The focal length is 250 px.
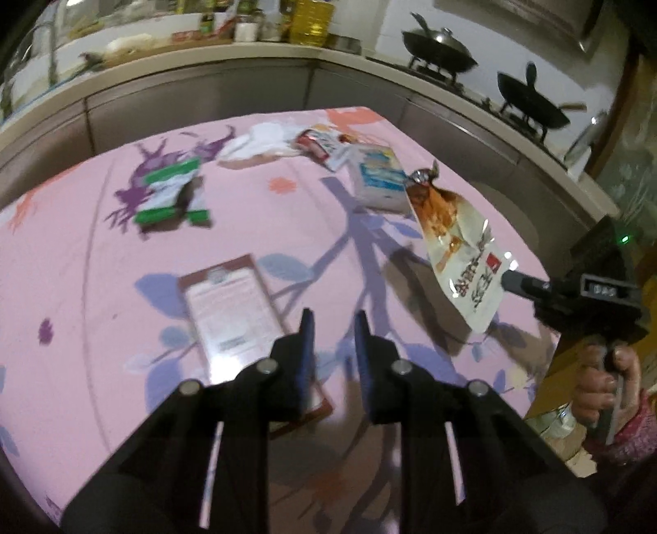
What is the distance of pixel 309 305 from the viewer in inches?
7.53

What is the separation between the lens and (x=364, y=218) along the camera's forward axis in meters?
0.269

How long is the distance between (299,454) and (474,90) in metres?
1.364

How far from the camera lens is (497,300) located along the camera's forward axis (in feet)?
0.548

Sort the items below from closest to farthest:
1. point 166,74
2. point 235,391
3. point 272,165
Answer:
1. point 235,391
2. point 272,165
3. point 166,74

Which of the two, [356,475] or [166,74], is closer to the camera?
[356,475]

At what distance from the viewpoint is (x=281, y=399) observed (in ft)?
0.209

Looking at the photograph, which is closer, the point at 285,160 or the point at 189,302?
the point at 189,302

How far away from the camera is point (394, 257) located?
0.245 meters

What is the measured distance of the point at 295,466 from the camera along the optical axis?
0.389ft

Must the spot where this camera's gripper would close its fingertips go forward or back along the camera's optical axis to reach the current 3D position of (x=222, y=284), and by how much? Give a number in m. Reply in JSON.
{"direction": "forward", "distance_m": 0.026}

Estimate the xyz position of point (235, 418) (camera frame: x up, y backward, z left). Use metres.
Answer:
(-0.041, -0.052, 0.025)

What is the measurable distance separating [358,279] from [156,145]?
0.351m

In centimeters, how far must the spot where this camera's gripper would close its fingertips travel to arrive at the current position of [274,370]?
6.2

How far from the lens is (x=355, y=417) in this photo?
5.85 inches

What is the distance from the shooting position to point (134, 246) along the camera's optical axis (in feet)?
0.586

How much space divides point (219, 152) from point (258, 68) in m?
0.545

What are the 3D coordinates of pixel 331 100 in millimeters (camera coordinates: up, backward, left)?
(574, -784, 4)

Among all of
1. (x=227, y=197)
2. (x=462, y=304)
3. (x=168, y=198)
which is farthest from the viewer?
(x=227, y=197)

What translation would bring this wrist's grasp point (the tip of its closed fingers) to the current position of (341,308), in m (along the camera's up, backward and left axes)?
(-0.003, -0.066, -0.008)

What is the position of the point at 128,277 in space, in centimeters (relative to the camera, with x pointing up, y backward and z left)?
(-1.4, -16.0, 16.9)

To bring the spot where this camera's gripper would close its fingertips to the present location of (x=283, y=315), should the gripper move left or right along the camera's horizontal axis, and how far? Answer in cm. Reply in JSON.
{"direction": "left", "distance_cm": 3.6}

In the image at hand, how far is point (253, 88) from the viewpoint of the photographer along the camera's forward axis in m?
0.622

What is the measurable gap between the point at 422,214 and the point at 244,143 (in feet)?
0.791

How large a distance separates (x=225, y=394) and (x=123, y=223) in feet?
0.750

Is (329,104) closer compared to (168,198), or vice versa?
(168,198)

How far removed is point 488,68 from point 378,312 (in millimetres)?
1272
